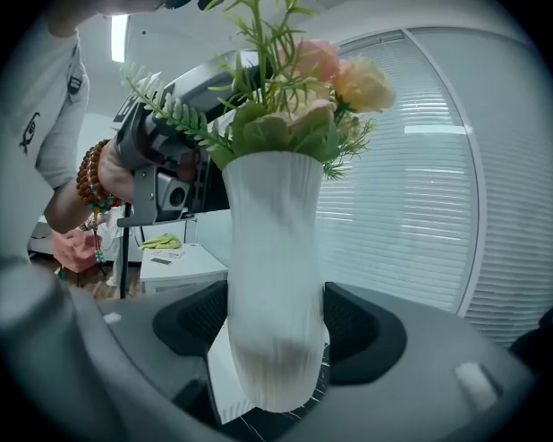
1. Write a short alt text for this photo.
A fisheye view of a gripper holding a white vase of flowers, with a person's arm and window blinds behind it.
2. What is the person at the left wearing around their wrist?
The person has strings of brown and orange beads around their wrist.
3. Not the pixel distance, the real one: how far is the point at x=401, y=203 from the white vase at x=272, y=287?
56.0 centimeters.
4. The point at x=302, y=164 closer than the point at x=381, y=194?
Yes.
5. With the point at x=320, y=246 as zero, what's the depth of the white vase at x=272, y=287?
-55.7 centimeters.
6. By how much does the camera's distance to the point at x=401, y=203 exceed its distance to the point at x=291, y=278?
31.2 centimeters.
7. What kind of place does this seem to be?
It looks like an indoor room, such as an office or lab, with a white table and a ceiling light.
